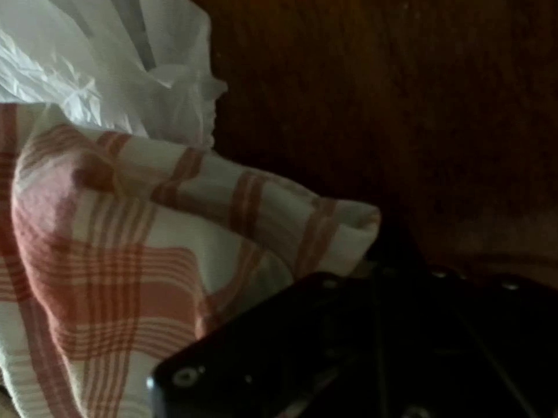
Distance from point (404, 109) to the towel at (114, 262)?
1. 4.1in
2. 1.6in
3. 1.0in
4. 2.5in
1. 4.1in
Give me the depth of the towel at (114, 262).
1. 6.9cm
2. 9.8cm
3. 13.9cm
3. 13.9cm
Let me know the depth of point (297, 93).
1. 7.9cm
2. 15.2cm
2. 15.2cm
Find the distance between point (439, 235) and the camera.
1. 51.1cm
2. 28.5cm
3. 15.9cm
3. 15.9cm
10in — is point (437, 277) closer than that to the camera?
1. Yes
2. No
1. Yes
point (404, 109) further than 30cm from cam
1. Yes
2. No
2. No
